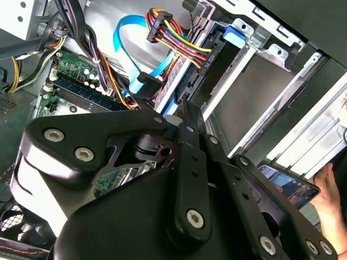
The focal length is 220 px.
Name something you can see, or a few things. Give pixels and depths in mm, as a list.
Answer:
- phone (287,187): 440 mm
- cage (255,81): 265 mm

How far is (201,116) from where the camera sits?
14.6 centimetres

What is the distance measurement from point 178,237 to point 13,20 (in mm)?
182

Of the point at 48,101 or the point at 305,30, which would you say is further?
the point at 48,101

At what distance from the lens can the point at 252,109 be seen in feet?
0.802

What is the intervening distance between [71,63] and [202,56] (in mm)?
226

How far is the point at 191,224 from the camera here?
61 mm

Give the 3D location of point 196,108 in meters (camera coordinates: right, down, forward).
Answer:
(0.017, -0.014, 0.154)

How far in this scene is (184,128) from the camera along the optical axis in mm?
119

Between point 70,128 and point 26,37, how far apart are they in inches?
5.01

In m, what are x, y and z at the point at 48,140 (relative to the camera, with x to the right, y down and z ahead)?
(-0.040, 0.004, 0.068)

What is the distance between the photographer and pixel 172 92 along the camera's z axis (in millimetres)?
196

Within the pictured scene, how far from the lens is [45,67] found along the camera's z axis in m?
0.318

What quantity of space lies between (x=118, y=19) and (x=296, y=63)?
0.241m

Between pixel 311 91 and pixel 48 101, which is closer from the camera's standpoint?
pixel 311 91

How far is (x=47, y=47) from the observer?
0.299 meters

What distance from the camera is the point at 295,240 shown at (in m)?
0.081

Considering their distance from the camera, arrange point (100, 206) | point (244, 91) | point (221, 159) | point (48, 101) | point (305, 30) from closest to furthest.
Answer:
point (100, 206) → point (221, 159) → point (305, 30) → point (244, 91) → point (48, 101)
